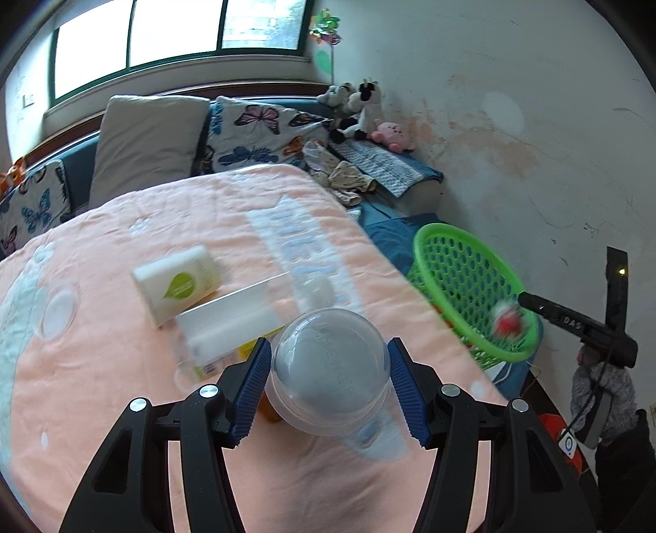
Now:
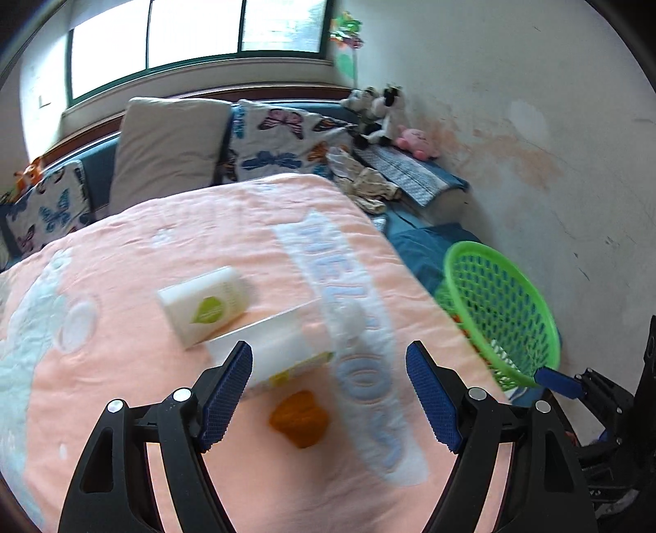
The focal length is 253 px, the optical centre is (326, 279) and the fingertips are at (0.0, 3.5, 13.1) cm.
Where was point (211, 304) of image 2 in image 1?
[183, 279]
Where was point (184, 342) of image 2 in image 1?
[158, 320]
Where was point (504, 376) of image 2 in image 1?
[480, 352]
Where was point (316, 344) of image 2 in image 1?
[285, 318]
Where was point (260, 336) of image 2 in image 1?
[230, 312]
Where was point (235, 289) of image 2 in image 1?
[207, 266]
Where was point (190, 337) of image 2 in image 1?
[162, 313]
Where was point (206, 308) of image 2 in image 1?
[178, 282]
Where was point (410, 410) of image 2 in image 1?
[383, 384]
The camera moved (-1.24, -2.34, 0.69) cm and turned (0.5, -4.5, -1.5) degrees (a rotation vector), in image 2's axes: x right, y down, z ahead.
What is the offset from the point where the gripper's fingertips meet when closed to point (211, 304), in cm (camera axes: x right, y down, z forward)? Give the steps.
In image 1: (183, 279)
Lens distortion: too large to triangulate
Estimated depth: about 20.9 cm
Right of the camera: about -10.3 cm
Down from the camera: about 2.3 cm
From the fingertips = (right, down, depth) - fingertips = (-10.3, 2.3, 20.9) - (0.0, 3.5, 13.1) = (-10.3, -1.2, 7.8) cm
Is that point where the fingertips would close? no
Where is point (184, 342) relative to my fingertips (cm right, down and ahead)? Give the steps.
In image 1: (158, 320)
Lens distortion: too large to triangulate
Estimated depth: about 18.9 cm
Right of the camera: about -12.3 cm
Down from the camera: about 5.4 cm
From the fingertips = (right, down, depth) - fingertips = (-12.3, 5.4, 18.9) - (0.0, 3.5, 13.1) = (-12.3, 1.9, 5.8) cm
Is that point where the fingertips would close? no
